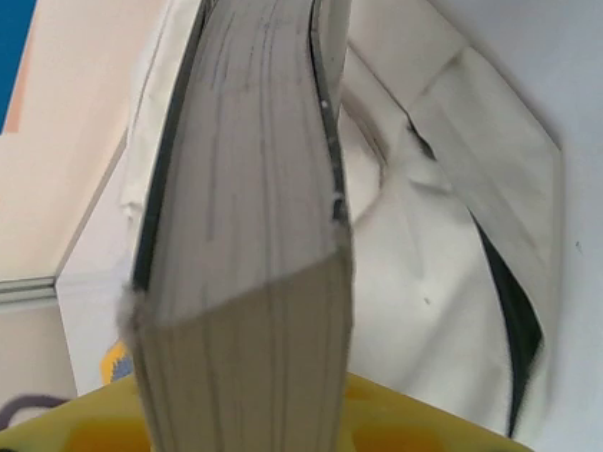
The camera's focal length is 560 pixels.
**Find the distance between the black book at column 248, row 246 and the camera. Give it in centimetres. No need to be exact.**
5cm or so.

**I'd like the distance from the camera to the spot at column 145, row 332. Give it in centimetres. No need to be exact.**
4cm, roughly.

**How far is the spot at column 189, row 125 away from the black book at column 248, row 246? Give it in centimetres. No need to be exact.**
I get 2cm.

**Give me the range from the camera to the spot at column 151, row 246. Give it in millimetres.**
Roughly 48mm.

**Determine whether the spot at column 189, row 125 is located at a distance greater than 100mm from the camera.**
No

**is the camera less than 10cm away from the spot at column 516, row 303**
No

